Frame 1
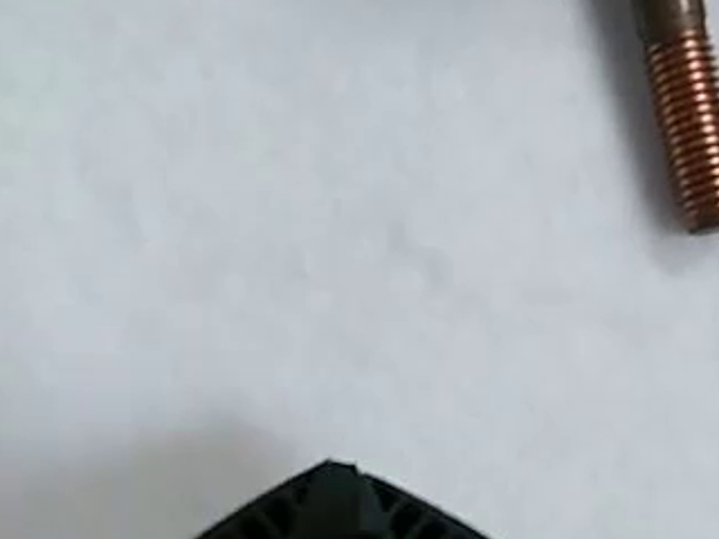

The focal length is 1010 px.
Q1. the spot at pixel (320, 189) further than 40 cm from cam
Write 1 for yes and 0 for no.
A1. 0

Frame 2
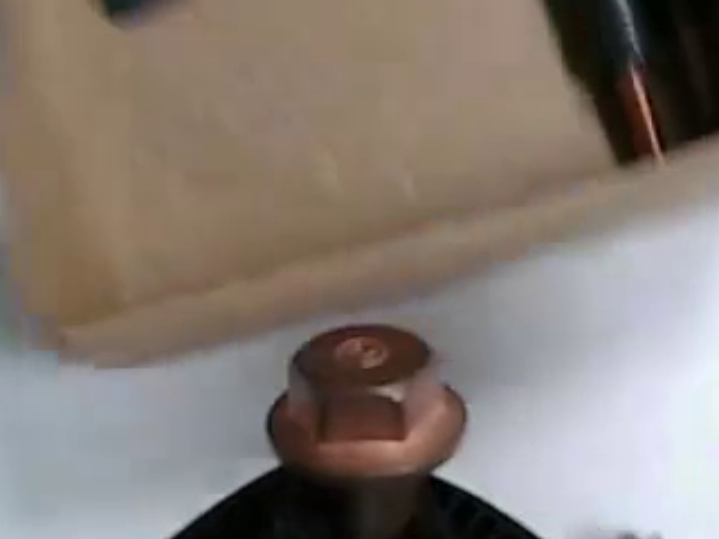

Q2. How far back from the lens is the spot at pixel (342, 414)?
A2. 11.0 cm

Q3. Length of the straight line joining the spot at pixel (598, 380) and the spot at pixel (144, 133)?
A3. 15.7 cm

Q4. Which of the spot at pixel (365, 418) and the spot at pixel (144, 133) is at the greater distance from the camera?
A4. the spot at pixel (144, 133)

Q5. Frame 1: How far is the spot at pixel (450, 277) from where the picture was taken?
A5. 15.0 cm

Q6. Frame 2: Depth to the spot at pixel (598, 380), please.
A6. 30.1 cm

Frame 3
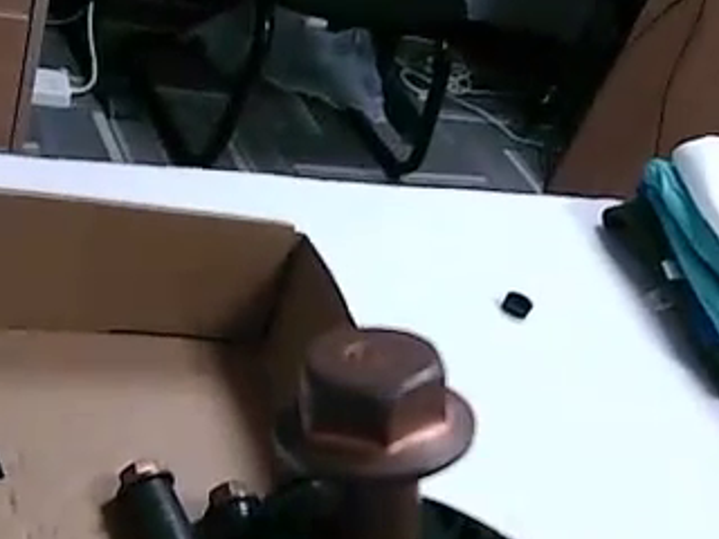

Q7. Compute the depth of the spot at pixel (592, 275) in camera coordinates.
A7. 64.4 cm

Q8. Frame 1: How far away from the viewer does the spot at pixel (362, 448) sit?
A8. 14.5 cm

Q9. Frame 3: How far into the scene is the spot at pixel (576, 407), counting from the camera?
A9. 52.5 cm

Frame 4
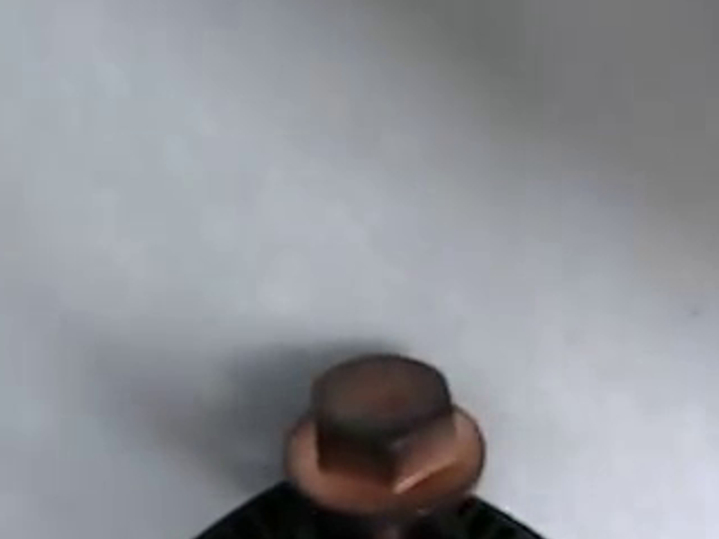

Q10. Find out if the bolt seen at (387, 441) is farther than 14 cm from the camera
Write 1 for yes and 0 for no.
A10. 0

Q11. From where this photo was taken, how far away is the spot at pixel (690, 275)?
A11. 10.6 cm

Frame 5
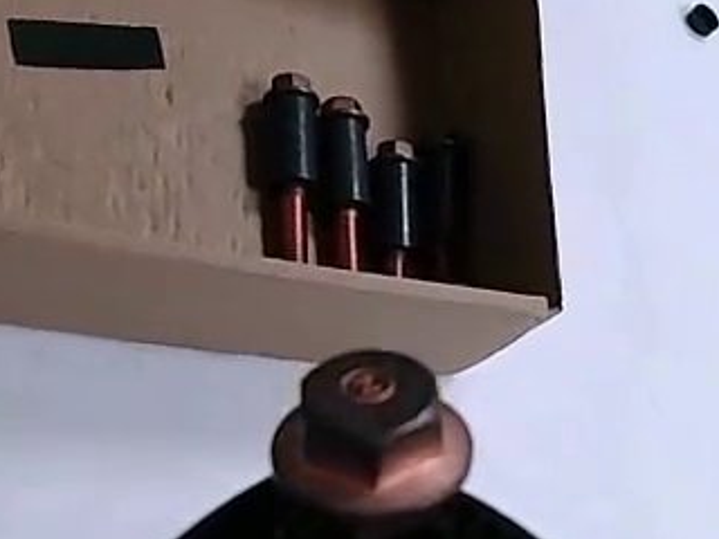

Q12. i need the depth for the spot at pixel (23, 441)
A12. 30.6 cm

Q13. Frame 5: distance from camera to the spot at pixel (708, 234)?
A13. 47.7 cm

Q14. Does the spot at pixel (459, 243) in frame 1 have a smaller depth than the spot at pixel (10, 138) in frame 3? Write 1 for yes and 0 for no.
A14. 1

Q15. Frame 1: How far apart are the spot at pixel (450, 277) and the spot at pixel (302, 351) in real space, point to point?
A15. 2.4 cm

